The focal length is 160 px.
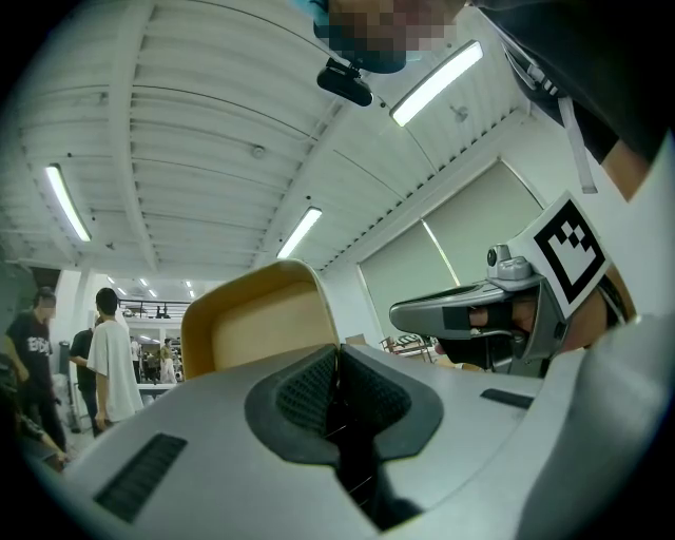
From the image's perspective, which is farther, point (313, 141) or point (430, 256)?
point (430, 256)

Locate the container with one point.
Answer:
(258,330)

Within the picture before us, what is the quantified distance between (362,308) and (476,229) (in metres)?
2.877

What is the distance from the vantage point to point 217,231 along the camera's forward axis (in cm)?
226.1

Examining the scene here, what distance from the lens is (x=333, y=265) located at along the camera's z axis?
434.9cm

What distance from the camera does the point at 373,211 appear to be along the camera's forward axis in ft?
10.085

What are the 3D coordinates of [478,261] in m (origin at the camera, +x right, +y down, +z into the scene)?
(2.395, -0.147, 2.193)

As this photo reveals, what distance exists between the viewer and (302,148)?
1598 mm

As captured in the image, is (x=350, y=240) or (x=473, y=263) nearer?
(x=473, y=263)

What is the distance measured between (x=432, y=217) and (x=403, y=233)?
65.8 cm

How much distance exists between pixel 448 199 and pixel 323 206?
2287 millimetres

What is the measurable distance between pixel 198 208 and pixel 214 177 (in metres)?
0.585

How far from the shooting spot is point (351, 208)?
2.824 meters

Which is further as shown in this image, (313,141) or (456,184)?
(456,184)

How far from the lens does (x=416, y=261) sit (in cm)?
294.2

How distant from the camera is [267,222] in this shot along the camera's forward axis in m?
2.505

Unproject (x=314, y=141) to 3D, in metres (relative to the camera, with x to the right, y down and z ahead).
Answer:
(-0.267, -1.506, 1.568)

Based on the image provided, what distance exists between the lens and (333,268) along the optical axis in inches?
171.51
